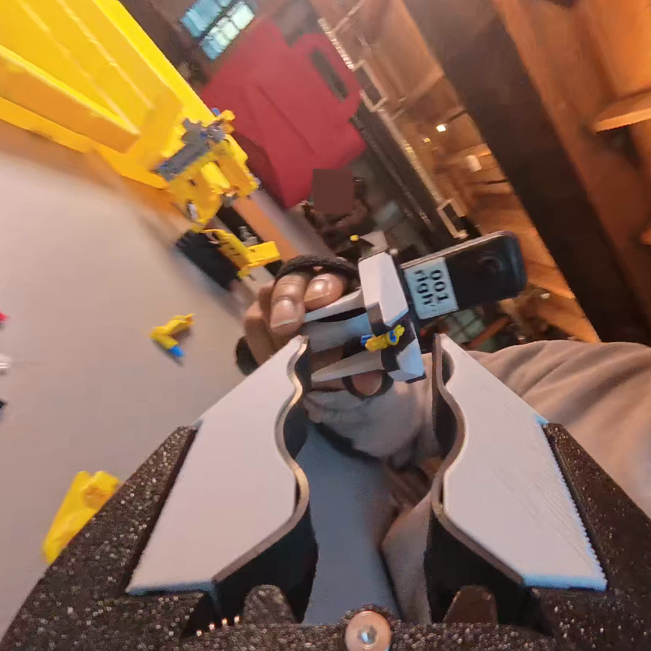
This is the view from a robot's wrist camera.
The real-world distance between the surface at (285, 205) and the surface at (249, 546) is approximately 108.4 centimetres.
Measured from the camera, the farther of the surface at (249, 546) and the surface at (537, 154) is the surface at (537, 154).
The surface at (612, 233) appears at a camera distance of 386.2 centimetres.
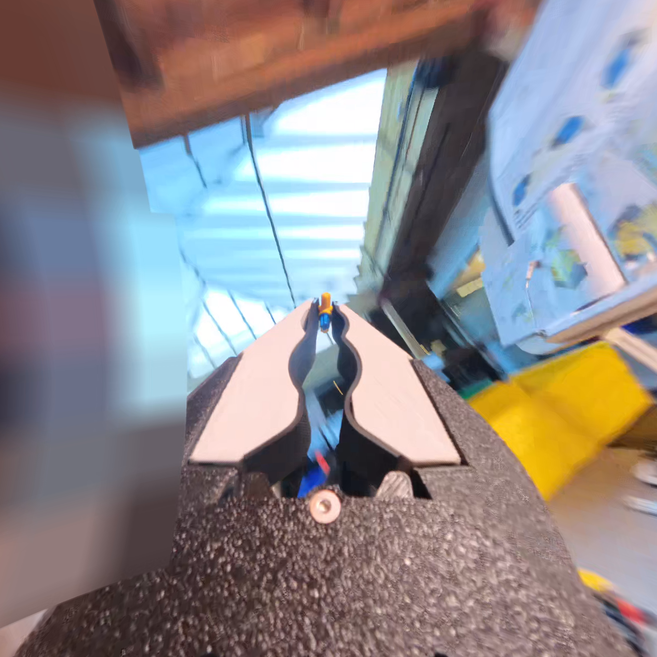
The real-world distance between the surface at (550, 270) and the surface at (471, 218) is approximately 520.9 centimetres.
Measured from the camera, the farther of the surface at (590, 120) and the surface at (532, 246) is the surface at (532, 246).
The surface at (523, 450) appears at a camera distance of 34.5 centimetres.
